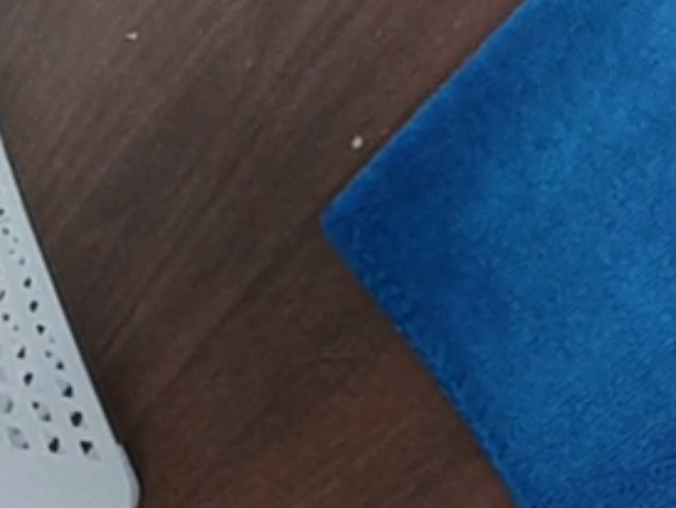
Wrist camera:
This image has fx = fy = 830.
What's the as-the-crow-flies distance from the surface at (452, 40) to the surface at (109, 144)? Report lengths in centimeters.
Answer:
It comes to 13.0 centimeters.
Is the separation between the surface at (400, 287) and the camera under 40 centimeters?
Answer:
Yep
The surface at (107, 30) or the surface at (366, 368), farther from camera?
Answer:
Probably the surface at (107, 30).
